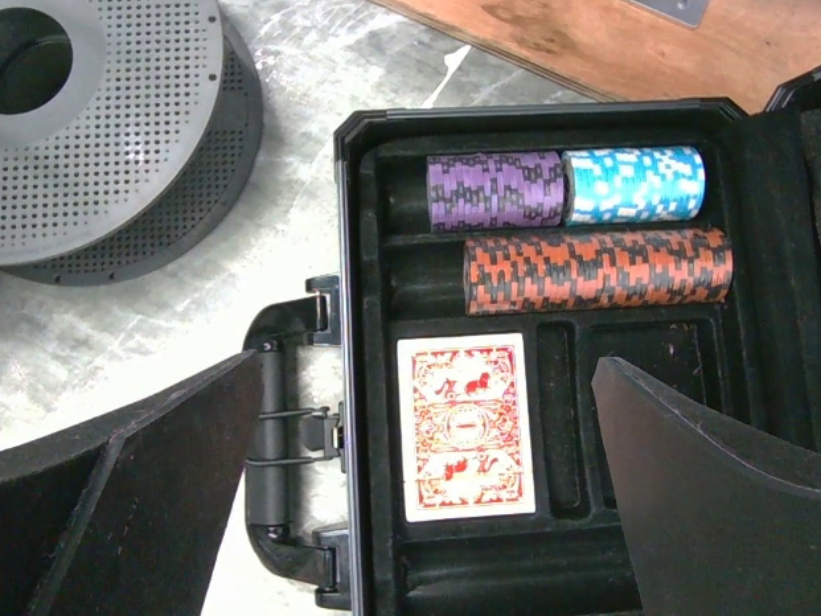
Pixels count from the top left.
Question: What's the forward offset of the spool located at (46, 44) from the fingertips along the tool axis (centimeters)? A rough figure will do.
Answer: Close to 21 cm.

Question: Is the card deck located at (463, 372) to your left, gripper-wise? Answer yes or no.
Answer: no

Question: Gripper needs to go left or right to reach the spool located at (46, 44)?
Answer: It's left for the spool located at (46, 44).

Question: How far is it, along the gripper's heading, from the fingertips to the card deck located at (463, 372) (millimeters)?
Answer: Estimated 78 mm.

